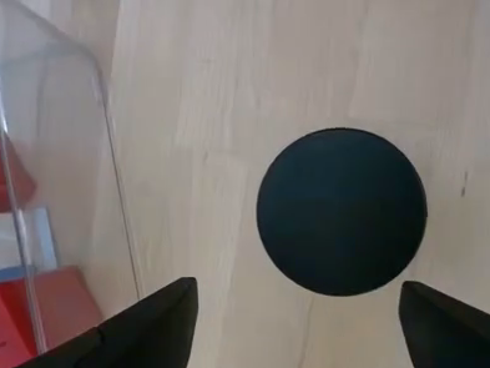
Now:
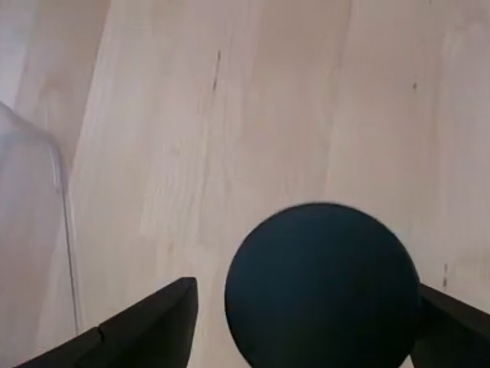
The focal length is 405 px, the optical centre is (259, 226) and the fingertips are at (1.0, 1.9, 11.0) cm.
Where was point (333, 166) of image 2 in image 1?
[362, 77]
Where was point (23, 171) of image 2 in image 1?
[65, 83]
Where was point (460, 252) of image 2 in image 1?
[481, 161]
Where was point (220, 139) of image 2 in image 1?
[249, 49]
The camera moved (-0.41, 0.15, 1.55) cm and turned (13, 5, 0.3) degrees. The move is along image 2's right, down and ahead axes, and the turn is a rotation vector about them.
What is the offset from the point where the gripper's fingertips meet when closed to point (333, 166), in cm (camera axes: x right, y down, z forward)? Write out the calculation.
Same point in image 1: (362, 77)
Lens distortion: small
Corrected for the turn = (362, 77) rotated by (-13, -5, -0.3) degrees = (320, 176)
Shift in x = 320 - 333 = -13 px
Pixels from centre = 320 - 259 = 61 px
Depth = (focal length * move right - pixels from centre * move ahead) / shift = (405 * (-0.41) - 61 * 1.55) / (-13) = (-166.05 - 94.55) / (-13) = -260.6 / (-13) = 20.0 cm
Right of the camera = (x - centre x) * depth / focal length = (333 - 259) * 20.0 / 405 = 3.7 cm
Down from the camera = (y - centre y) * depth / focal length = (166 - 226) * 20.0 / 405 = -3.0 cm
Offset = (right, down, depth) - fingertips = (3.7, -3.0, 20.0) - (1.0, 1.9, 11.0) = (2.7, -4.9, 9.0) cm
Between the fingers? no
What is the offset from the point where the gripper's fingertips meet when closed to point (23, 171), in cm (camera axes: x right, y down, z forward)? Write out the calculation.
Same point in image 1: (65, 83)
Lens distortion: small
Corrected for the turn = (65, 83) rotated by (-13, -5, -0.3) degrees = (31, 177)
Shift in x = 31 - 23 = 8 px, too small to triangulate
Depth by eye: about 23.1 cm
Right of the camera: about -13.6 cm
Down from the camera: about -3.2 cm
Offset = (right, down, depth) - fingertips = (-13.6, -3.2, 23.1) - (1.0, 1.9, 11.0) = (-14.6, -5.1, 12.1) cm
Between the fingers? no
